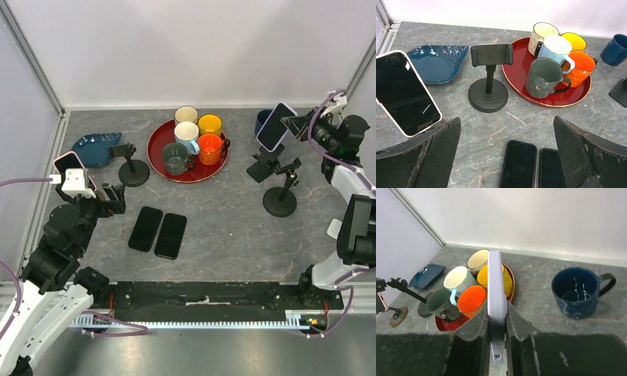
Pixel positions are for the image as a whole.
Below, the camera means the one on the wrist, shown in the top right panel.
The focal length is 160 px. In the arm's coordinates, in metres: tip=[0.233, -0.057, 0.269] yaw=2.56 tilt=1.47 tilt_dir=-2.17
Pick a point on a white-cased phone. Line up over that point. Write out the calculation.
White-cased phone: at (404, 94)
Where the gripper would land: (489, 172)
Offset right in the picture ≈ -0.165 m
Offset up in the picture ≈ 0.101 m
Picture right, in the arm's axes = (cos(yaw), sin(yaw)) = (cos(2.56), sin(2.56)) = (-0.836, 0.549)
Picture up, in the arm's axes = (-sin(yaw), cos(yaw)) = (-0.549, -0.836)
Move = offset right × picture right + offset up × picture up = -0.165 × (-0.836, 0.549) + 0.101 × (-0.549, -0.836) = (0.082, -0.175) m
Target = tip + move = (0.233, -0.057) + (0.082, -0.175) = (0.315, -0.232) m
Distance to move = √(0.082² + (-0.175)²) = 0.193 m
Lined up to begin with (within 0.02 m)? 0.193 ≥ 0.02, so no
